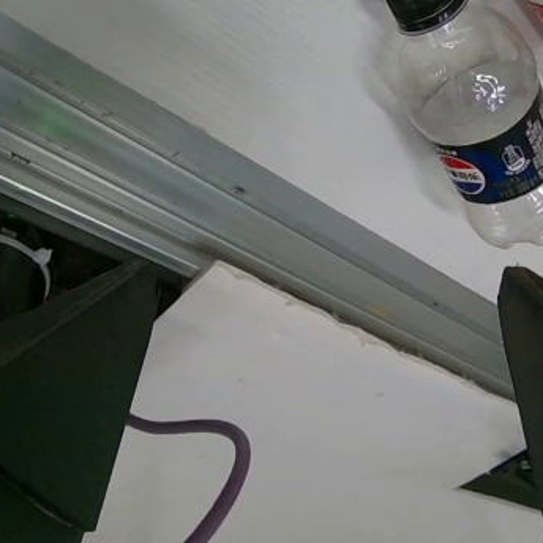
[INFO] sensor-to-bottle at <469, 87> distance: 25 centimetres
